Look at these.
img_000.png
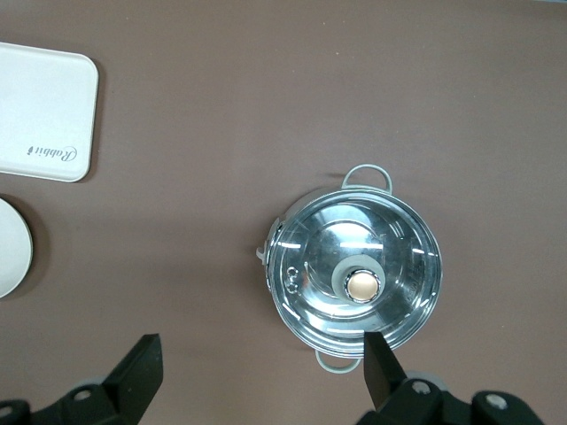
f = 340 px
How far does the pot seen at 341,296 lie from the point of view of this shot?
It's 17.6 inches away.
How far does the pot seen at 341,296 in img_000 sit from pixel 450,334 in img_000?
Roughly 12.0 inches.
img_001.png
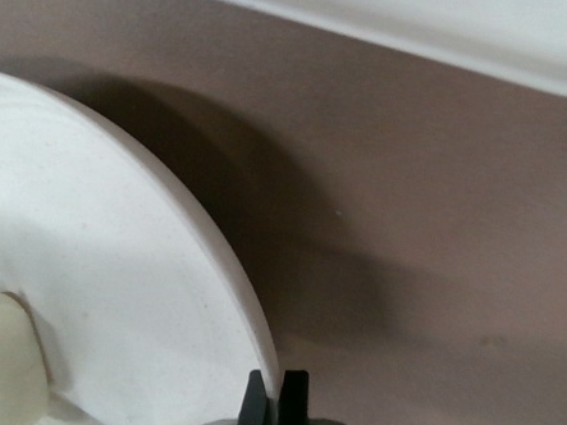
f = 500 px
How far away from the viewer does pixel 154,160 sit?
Roughly 5.9 inches.
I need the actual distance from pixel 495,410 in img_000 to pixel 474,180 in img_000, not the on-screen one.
Approximately 23.0 inches.
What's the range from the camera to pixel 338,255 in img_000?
It's 22.1 inches away.
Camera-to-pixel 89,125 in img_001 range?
Pixel 89,125 in img_001 sits about 5.7 inches away.
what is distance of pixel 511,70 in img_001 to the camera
Roughly 4.7 inches.
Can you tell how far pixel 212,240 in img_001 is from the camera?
That's 5.8 inches.
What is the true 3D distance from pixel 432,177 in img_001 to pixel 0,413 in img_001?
It's about 8.0 inches.
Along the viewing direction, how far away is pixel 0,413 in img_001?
Estimated at 8.5 inches.
